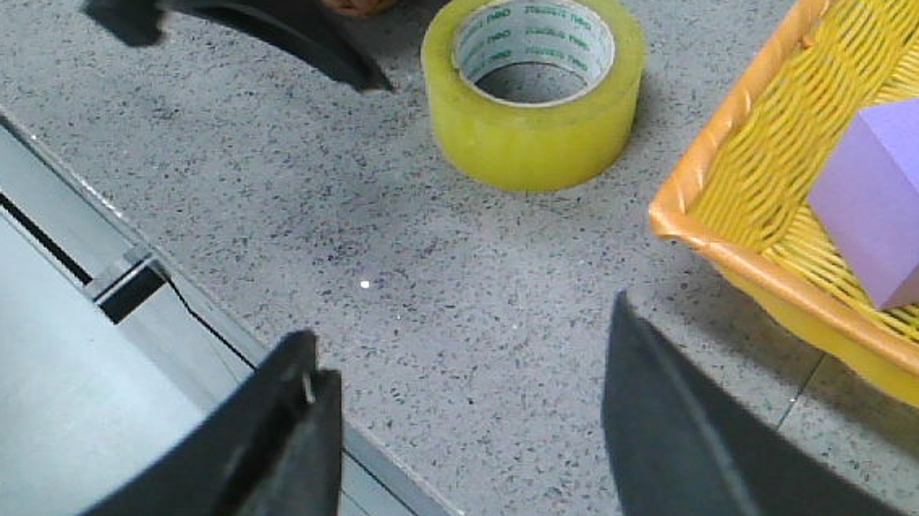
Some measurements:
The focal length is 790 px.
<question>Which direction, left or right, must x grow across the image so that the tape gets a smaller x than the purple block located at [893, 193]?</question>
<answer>Right</answer>
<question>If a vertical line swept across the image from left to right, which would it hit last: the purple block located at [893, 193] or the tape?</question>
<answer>The purple block</answer>
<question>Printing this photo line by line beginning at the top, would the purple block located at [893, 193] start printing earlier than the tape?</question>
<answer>No</answer>
